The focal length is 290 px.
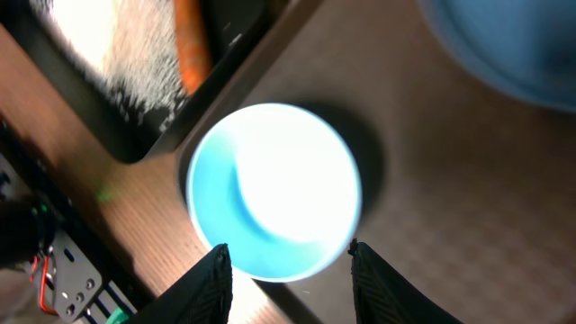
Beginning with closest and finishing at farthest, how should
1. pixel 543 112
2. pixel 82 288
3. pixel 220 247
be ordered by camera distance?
pixel 220 247 < pixel 543 112 < pixel 82 288

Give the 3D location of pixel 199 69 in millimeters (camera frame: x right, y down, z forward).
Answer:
(-69, -74, 236)

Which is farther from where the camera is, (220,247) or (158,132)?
(158,132)

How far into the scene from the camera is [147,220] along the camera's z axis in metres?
0.281

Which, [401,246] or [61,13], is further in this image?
[61,13]

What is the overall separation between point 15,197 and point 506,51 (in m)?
0.438

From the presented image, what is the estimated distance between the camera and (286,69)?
0.784ft

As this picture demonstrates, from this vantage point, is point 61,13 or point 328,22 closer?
point 328,22

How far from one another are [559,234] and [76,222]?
409 mm

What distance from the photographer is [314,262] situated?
194 millimetres

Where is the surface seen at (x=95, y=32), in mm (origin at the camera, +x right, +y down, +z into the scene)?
(-189, -128, 289)

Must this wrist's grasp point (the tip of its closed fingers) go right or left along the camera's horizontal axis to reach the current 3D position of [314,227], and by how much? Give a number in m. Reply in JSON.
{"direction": "right", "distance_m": 0.023}

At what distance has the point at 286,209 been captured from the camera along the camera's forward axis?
0.785 ft

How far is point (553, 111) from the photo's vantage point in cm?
19.2

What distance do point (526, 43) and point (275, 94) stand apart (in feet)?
0.577

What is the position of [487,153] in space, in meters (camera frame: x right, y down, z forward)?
(0.141, -0.005, 0.202)

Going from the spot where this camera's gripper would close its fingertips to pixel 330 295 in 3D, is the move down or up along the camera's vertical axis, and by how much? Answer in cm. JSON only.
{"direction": "down", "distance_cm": 7.3}

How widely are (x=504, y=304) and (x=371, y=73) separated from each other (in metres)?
0.189

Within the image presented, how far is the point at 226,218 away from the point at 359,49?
0.168 meters

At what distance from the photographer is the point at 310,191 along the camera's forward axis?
0.233 metres

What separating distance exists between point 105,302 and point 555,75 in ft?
1.306

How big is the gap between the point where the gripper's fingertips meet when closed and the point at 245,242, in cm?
14.1

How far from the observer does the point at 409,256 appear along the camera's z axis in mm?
217

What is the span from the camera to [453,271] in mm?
209

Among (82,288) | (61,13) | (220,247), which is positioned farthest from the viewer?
(61,13)

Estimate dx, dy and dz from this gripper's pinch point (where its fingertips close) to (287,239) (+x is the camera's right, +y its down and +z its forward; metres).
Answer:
(0.002, 0.030, 0.143)

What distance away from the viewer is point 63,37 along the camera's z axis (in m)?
0.300
